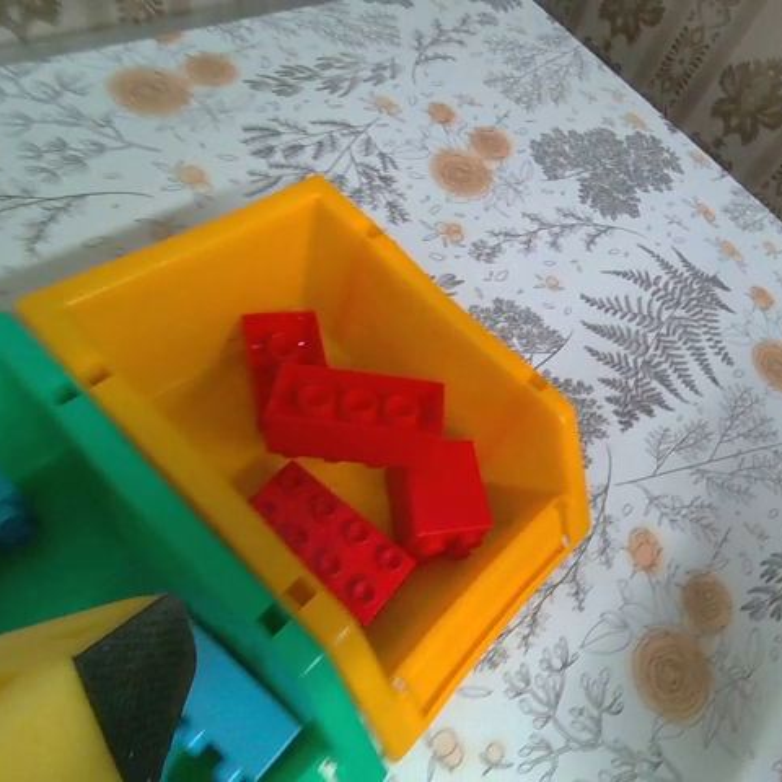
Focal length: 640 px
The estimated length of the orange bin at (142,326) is 17.9cm.
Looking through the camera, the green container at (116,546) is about 23.1cm away.
